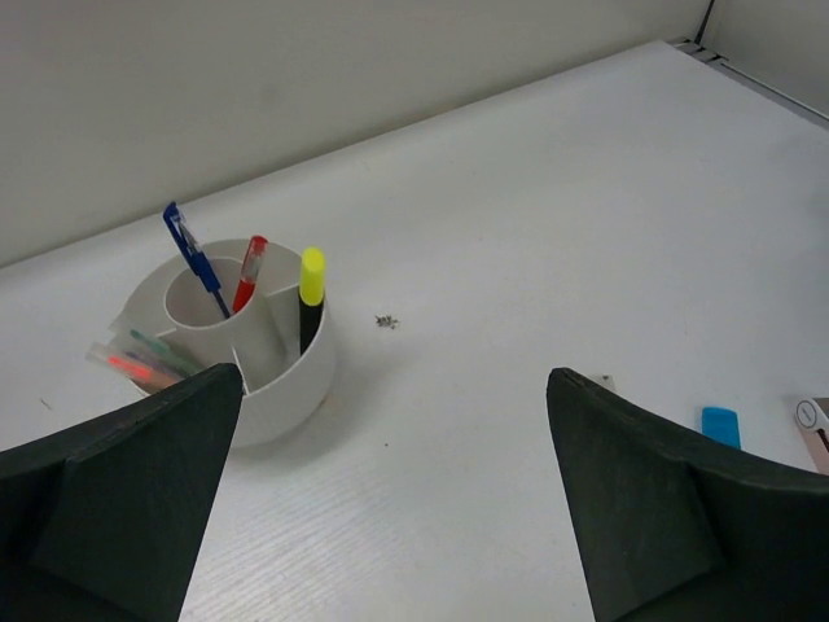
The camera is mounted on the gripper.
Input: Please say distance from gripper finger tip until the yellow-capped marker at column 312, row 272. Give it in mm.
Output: 195 millimeters.
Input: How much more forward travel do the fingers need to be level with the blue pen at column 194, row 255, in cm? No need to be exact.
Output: 17 centimeters.
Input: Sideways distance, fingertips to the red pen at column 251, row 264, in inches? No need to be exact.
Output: Left 4 inches.
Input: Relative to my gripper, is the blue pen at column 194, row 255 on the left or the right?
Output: Left.
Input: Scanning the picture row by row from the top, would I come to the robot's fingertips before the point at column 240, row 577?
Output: Yes.
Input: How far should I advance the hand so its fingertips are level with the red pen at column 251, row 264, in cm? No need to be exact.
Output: 16 centimeters.
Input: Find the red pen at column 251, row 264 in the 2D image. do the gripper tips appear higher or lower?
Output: Lower.
